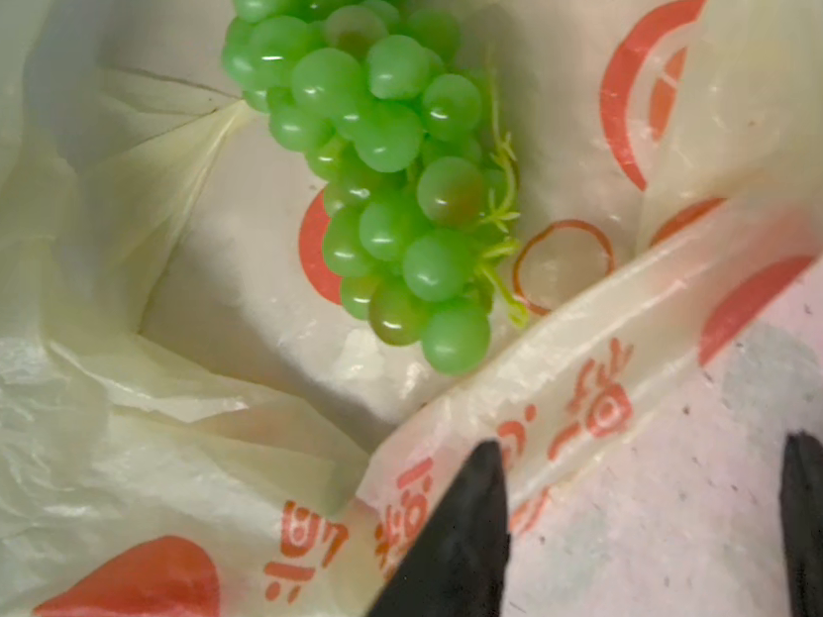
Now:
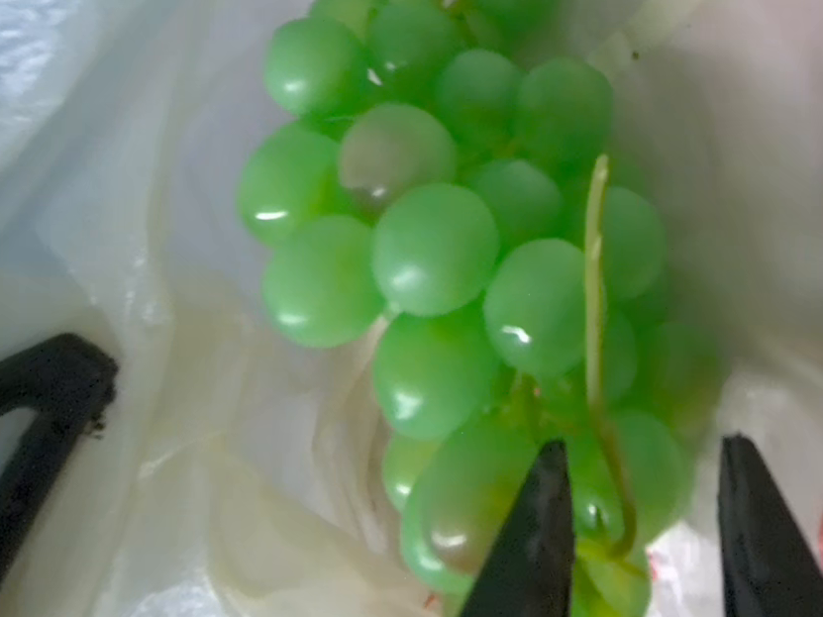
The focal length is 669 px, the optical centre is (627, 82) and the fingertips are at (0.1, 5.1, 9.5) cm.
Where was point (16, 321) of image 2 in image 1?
out of view
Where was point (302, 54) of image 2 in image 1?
out of view
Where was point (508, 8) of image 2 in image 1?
out of view
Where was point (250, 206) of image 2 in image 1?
[228, 58]
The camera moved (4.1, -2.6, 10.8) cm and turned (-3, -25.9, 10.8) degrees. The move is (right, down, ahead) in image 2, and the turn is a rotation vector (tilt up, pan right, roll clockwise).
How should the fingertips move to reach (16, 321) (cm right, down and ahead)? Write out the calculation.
Same point in image 1: out of view, so can't triangulate
Estimated depth: about 15.5 cm
Right of the camera: about -14.3 cm
Down from the camera: about 5.2 cm
Offset = (right, down, depth) - fingertips = (-14.3, 5.2, 15.5) - (0.1, 5.1, 9.5) = (-14.4, 0.1, 6.0) cm
Would the fingertips close on that exact spot? no
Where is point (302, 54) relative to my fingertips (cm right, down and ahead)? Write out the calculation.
Same point in image 1: out of view, so can't triangulate
Estimated depth: about 12.4 cm
Right of the camera = (x - centre x) * depth / focal length = (302 - 627) * 12.4 / 669 = -6.0 cm
Down from the camera = (y - centre y) * depth / focal length = (54 - 82) * 12.4 / 669 = -0.5 cm
Offset = (right, down, depth) - fingertips = (-6.0, -0.5, 12.4) - (0.1, 5.1, 9.5) = (-6.1, -5.6, 2.9) cm
Would the fingertips close on that exact spot? no
